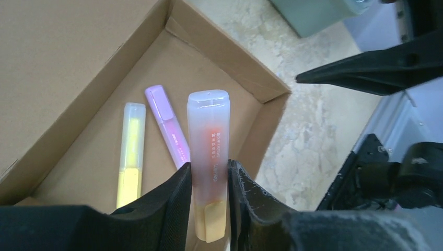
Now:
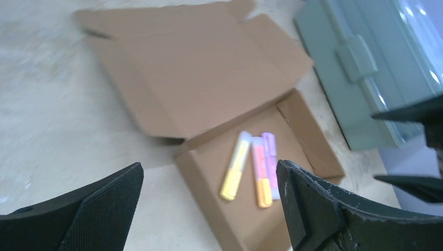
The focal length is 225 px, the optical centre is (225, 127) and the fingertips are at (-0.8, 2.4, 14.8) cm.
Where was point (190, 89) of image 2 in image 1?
out of view
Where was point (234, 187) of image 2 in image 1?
[136, 194]
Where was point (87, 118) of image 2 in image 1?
out of view
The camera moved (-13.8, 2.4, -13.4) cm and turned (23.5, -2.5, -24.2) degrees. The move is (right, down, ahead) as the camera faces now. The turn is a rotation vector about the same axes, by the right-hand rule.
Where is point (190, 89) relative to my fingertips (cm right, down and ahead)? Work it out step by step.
Same point in image 1: out of view, so can't triangulate
Estimated depth ≈ 31.9 cm
Right of the camera ≈ -4.8 cm
Down from the camera ≈ -5.4 cm
From the fingertips = (right, down, depth) - fingertips = (-4.8, -5.4, 31.9) - (-0.8, 2.4, 14.8) = (-4.0, -7.8, 17.1) cm
Would closing now pinch that exact spot? no
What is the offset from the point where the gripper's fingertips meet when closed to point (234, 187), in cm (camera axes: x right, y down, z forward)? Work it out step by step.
Same point in image 1: (136, 194)
Lens distortion: small
Corrected for the turn = (136, 194) rotated by (-23.5, 2.5, 24.2) degrees = (87, 256)
Shift in x = 87 - 234 = -147 px
Pixels from centre = 87 - 225 = -138 px
Depth = (focal length × move right - pixels from centre × move ahead) / shift = (225 × (-13.8) - (-138) × (-13.4)) / (-147) = (-3105 - 1849.2) / (-147) = -4954.2 / (-147) = 33.7 cm
Right of the camera ≈ 1.5 cm
Down from the camera ≈ 9.1 cm
From the fingertips = (right, down, depth) - fingertips = (1.5, 9.1, 33.7) - (-0.8, 2.4, 14.8) = (2.3, 6.7, 18.9) cm
Would closing now pinch that exact spot? no
